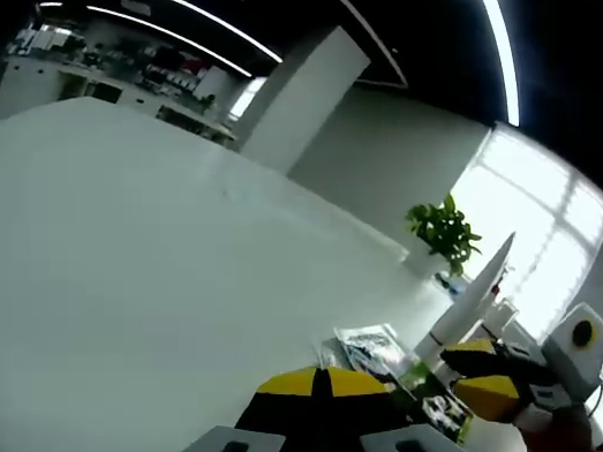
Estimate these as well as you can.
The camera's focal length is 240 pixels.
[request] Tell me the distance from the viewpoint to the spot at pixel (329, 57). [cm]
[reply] 232.0 cm
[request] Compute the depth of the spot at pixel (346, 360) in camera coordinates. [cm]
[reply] 16.8 cm
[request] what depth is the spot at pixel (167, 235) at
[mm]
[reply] 185 mm
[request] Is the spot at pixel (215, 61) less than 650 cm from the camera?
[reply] yes
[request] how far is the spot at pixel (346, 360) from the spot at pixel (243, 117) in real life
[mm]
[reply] 3032 mm
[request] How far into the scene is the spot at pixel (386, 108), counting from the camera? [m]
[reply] 2.954 m
